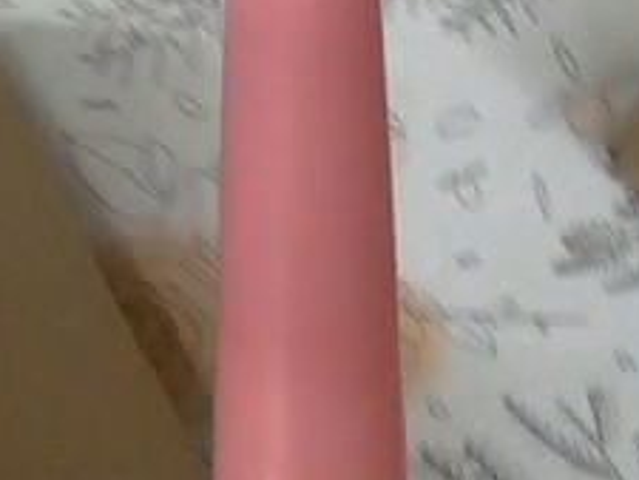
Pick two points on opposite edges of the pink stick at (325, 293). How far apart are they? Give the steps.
True size ≈ 1.1 cm
Edges: (222, 293), (396, 293)
Size in pixels = 396 - 222 = 174 px
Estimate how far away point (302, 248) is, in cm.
7.3
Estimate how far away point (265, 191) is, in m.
0.075
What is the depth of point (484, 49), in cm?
22.4
